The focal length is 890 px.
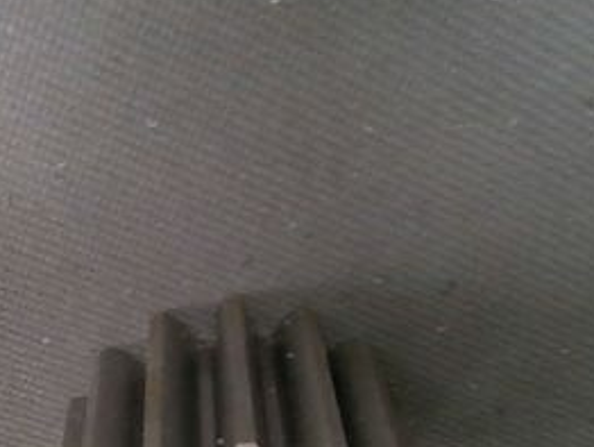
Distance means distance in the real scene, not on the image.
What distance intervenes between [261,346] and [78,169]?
28 mm

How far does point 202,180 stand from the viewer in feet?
0.293

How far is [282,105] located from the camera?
0.087 m

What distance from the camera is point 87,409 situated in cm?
9.0

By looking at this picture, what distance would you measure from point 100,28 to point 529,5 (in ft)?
0.129

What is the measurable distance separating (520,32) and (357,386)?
0.127 ft

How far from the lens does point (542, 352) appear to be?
0.343 ft

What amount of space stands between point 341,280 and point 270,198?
1.3cm

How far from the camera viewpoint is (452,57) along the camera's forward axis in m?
0.087

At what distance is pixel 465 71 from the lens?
0.087m

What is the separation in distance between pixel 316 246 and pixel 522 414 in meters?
0.036

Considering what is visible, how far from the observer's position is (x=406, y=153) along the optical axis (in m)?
0.091

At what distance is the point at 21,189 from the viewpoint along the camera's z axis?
3.44 inches

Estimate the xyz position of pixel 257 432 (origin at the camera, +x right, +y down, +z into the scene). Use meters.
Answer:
(-0.004, 0.019, 0.079)

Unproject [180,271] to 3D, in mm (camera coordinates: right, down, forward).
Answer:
(-13, 5, 94)

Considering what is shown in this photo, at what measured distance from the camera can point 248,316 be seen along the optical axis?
0.315 ft

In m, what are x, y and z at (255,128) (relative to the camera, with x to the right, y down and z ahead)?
(-0.004, -0.009, 0.087)

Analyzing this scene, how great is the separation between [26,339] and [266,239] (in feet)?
0.096
